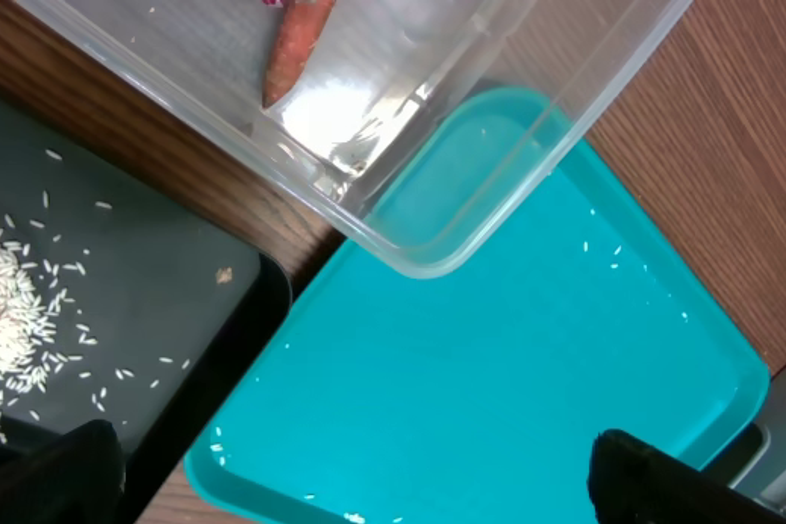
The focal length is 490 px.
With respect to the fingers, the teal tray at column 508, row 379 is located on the right.
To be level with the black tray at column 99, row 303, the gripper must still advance 0.14 metres.
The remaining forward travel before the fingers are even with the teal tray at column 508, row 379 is 0.21 metres.
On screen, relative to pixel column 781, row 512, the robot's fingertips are higher.
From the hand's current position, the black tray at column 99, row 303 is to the left.
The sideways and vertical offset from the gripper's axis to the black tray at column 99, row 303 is 0.13 metres to the left and 0.05 metres down.
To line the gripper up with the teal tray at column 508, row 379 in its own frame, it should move 0.11 metres to the right and 0.15 metres down.
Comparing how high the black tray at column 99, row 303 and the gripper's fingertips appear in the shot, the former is higher.
